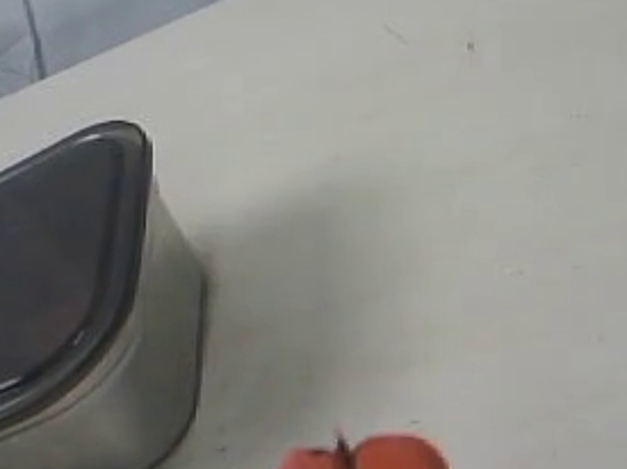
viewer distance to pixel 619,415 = 0.326 metres
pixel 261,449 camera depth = 0.384 metres
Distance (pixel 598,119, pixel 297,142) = 0.151 metres
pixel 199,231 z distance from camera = 0.507 metres
